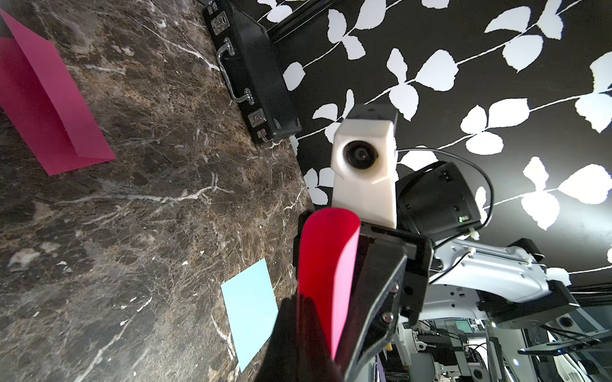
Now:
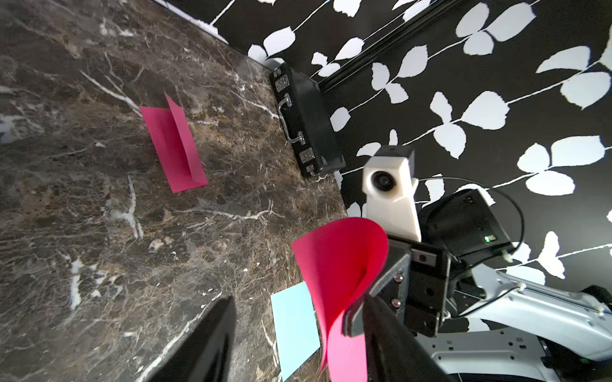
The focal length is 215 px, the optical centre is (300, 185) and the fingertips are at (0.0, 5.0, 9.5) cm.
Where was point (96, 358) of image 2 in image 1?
out of view
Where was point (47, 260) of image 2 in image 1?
out of view
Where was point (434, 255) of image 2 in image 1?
[414, 246]
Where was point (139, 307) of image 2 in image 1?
[1, 355]
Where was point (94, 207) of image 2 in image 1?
out of view
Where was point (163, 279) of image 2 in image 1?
[45, 304]
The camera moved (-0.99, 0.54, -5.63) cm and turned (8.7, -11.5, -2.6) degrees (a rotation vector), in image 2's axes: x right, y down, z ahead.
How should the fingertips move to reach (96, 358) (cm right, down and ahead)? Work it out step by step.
Same point in image 1: out of view, so can't triangulate
Depth ≈ 18.6 cm
Right of the camera ≈ -17.7 cm
Down from the camera ≈ 14.1 cm
Offset = (right, down, depth) − fingertips = (-17.7, 14.1, 18.6) − (0.0, 5.0, 9.5) = (-17.7, 9.1, 9.1) cm
Between the fingers? no
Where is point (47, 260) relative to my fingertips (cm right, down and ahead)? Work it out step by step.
Same point in image 1: out of view, so can't triangulate
Depth ≈ 18.0 cm
Right of the camera ≈ -21.3 cm
Down from the camera ≈ 6.0 cm
Offset = (right, down, depth) − fingertips = (-21.3, 6.0, 18.0) − (0.0, 5.0, 9.5) = (-21.3, 1.0, 8.5) cm
Between the fingers? no
